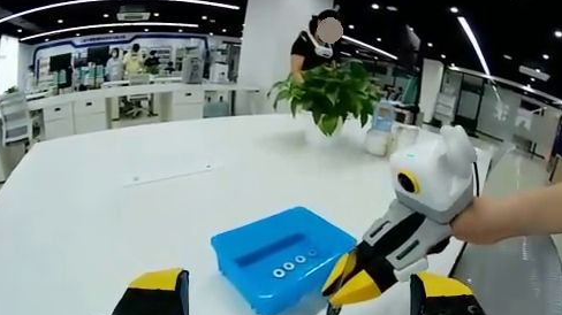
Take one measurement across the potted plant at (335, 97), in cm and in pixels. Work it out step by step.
Real size ≈ 33.0 cm
Opposite edges: (291, 111), (376, 85)
Size in pixels = sqrt((376 - 291)^2 + (111 - 85)^2) = 89 px
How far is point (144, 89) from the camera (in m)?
2.32
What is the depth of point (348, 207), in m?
0.51
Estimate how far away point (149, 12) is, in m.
4.06
